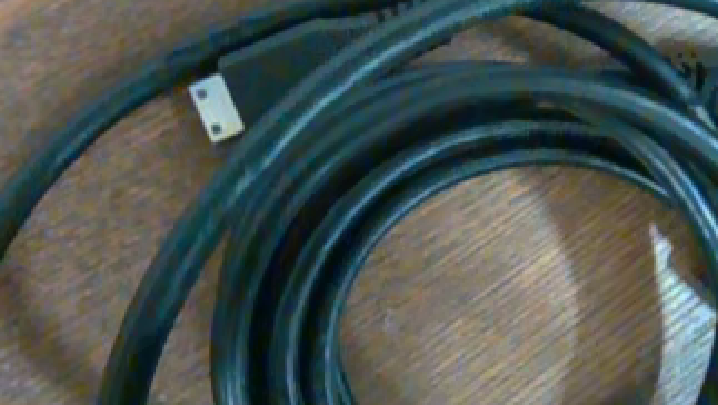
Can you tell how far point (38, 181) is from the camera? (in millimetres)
Approximately 126 mm.

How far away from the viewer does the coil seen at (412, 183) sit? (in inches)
Approximately 5.0 in.

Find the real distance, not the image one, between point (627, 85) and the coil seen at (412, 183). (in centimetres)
Approximately 4.2 cm.

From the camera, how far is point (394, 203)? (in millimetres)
Approximately 127 mm.

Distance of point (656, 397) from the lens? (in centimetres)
Approximately 14.4 cm.

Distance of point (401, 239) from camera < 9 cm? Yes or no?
No.

